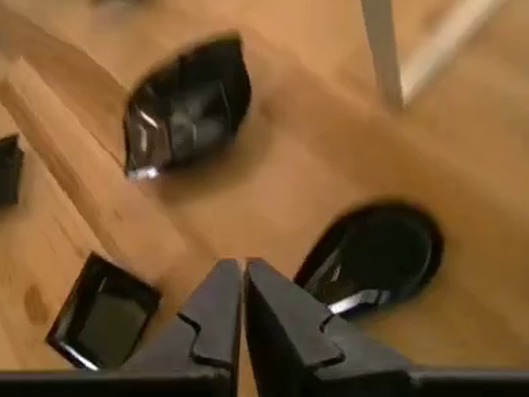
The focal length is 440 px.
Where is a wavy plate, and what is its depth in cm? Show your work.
Pixel: (186, 102)
Edge pixels: (124, 138), (248, 79)
Size in pixels = √((248 - 124)² + (138 - 79)²) = 137 px
Physical size ≈ 8.8 cm
Distance from the camera = focal length × physical size / size in pixels = 440 × 8.8 / 137 = 28.3 cm
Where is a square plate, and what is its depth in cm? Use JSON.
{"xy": [106, 312], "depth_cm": 26.7}
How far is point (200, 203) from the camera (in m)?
0.274
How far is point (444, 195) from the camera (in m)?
0.213
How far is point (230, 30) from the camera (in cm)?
31.1
